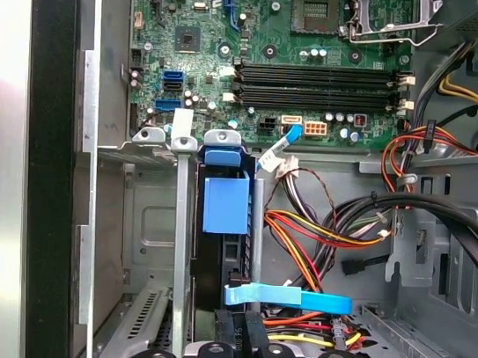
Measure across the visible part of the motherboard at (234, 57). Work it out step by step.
Physical span ≈ 24.0 cm
Edges: (131, 54), (409, 64)
Span in pixels = √((409 - 131)² + (64 - 54)²) = 278 px
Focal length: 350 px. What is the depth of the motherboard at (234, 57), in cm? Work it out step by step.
Distance from the camera = focal length · physical span / span in pixels = 350 · 24.0 / 278 = 30.2 cm
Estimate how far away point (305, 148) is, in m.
0.309
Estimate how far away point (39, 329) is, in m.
0.146
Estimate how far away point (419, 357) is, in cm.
22.3
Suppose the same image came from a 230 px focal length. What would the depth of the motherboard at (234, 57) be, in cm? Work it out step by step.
Distance from the camera = focal length · physical span / span in pixels = 230 · 24.0 / 278 = 19.9 cm
